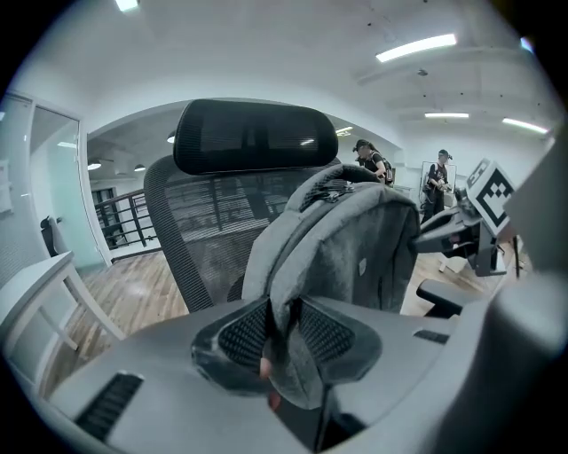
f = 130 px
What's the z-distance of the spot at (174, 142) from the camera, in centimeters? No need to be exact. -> It's about 16 cm away.
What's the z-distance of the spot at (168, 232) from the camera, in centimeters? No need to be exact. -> It's about 20 cm away.
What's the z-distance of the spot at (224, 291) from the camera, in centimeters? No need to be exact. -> It's about 23 cm away.
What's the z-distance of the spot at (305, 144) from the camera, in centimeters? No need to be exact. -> It's about 28 cm away.
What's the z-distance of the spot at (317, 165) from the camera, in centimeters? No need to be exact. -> It's about 33 cm away.
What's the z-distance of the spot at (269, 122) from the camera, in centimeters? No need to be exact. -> It's about 24 cm away.
